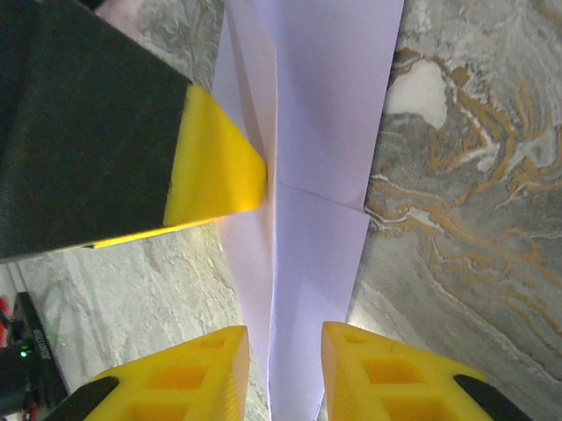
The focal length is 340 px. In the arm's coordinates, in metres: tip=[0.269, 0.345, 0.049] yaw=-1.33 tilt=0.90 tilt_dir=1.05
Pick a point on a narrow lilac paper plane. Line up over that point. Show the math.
Narrow lilac paper plane: at (303, 65)
Where the gripper would land: (346, 323)
Error right in the image ≈ -0.011 m
Error up in the image ≈ 0.096 m
Image right, in the arm's axes = (cos(yaw), sin(yaw)) = (cos(-1.33), sin(-1.33)) = (0.238, -0.971)
Image up, in the arm's axes = (-sin(yaw), cos(yaw)) = (0.971, 0.238)
Move = error right × image right + error up × image up = -0.011 × (0.238, -0.971) + 0.096 × (0.971, 0.238) = (0.091, 0.034) m
New position = tip + move = (0.269, 0.345) + (0.091, 0.034) = (0.360, 0.379) m
Length of the move = √(0.091² + 0.034²) = 0.097 m
Lined up before moving (within 0.02 m)? 0.097 ≥ 0.02, so no
